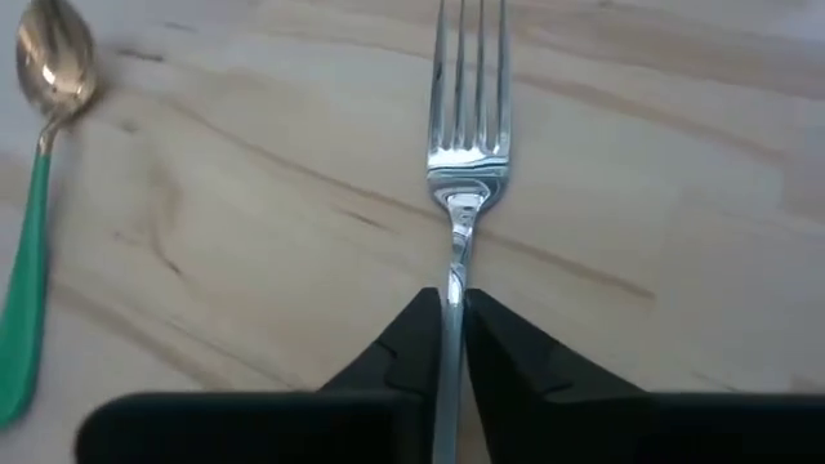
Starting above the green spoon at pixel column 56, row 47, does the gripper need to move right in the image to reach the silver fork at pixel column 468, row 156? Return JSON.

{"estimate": "yes"}

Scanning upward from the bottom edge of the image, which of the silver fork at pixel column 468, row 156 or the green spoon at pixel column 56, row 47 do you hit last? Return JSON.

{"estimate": "the green spoon"}

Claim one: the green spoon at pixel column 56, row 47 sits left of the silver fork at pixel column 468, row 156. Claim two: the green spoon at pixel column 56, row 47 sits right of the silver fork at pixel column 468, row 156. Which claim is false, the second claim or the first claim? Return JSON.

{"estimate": "the second claim"}

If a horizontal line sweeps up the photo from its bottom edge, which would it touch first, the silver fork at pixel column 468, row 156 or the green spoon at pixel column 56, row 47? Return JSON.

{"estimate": "the silver fork"}

